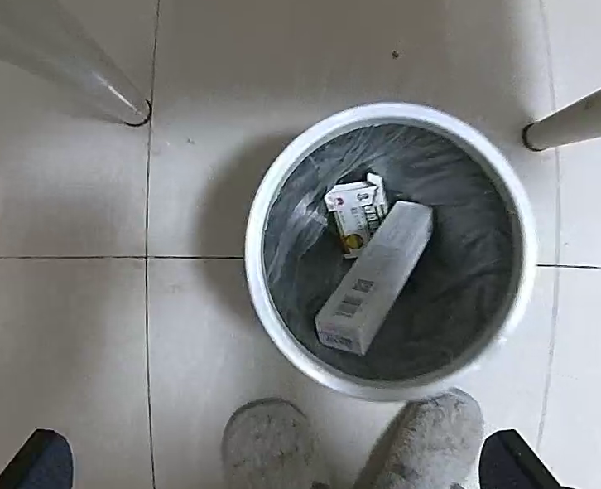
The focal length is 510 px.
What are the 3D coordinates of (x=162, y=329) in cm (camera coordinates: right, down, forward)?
(-18.2, 11.1, 65.2)

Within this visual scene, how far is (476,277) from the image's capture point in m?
0.458

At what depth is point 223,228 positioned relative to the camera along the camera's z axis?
2.158 ft

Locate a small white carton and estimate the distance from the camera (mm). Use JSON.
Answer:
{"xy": [357, 214], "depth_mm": 564}

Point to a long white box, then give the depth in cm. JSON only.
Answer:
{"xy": [377, 276], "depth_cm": 47.9}

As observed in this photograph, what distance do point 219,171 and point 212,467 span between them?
0.403 m

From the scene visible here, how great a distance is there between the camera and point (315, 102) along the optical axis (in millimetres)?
666

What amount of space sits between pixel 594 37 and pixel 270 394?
756 millimetres

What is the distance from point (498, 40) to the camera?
2.243 feet

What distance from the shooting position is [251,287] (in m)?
0.418

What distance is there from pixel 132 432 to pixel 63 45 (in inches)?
20.25

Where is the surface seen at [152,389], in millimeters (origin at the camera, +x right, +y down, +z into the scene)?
(-198, 193, 650)

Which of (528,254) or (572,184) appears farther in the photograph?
(572,184)

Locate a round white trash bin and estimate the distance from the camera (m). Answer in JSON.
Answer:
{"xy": [270, 297], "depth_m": 0.424}

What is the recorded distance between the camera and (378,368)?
0.459 m

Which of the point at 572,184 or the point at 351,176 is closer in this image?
the point at 351,176

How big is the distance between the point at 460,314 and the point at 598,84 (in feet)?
1.700

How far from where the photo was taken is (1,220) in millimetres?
641

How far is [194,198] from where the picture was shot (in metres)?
0.657
